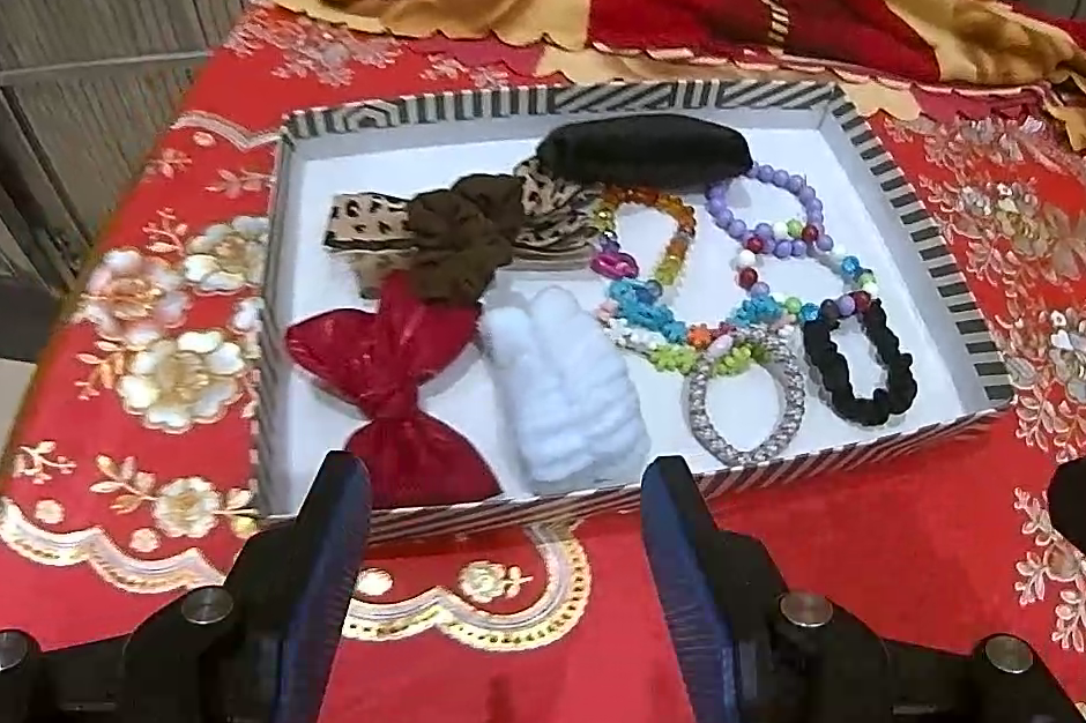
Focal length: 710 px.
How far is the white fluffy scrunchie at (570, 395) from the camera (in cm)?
28.0
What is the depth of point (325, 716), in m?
0.226
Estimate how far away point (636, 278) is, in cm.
34.3
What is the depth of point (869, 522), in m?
0.268
